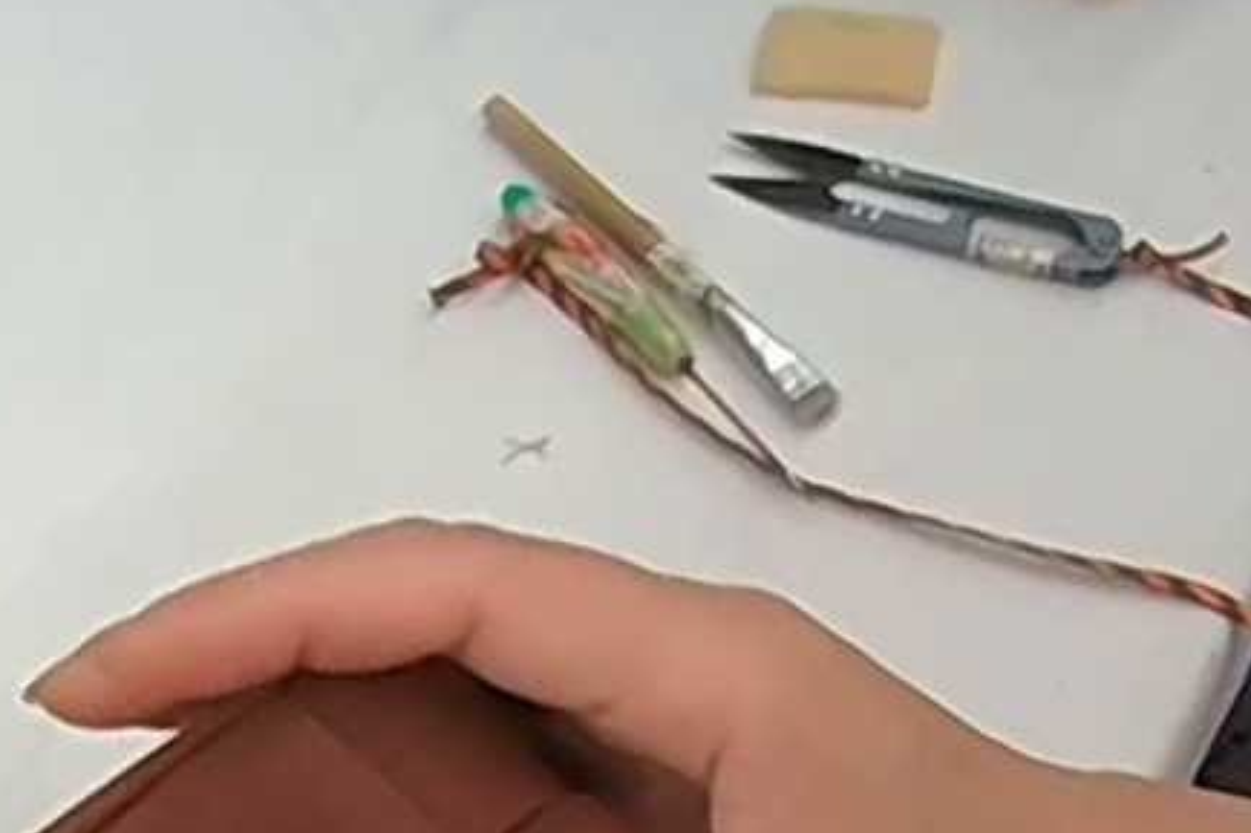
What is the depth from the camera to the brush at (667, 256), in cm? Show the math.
Opposite edges: (487, 100), (830, 418)
Physical size across the view ≈ 11.1 cm
Apparent size = √((830 − 487)² + (418 − 100)²) = 468 px
Focal length ≈ 1880 px
Distance from the camera = focal length × physical size ÷ apparent size = 1880 × 11.1 ÷ 468 = 44.6 cm
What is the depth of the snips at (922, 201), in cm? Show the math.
Opposite edges: (716, 174), (1119, 276)
Physical size across the view ≈ 10.2 cm
Apparent size = √((1119 − 716)² + (276 − 174)²) = 416 px
Distance from the camera = focal length × physical size ÷ apparent size = 1880 × 10.2 ÷ 416 = 46.1 cm
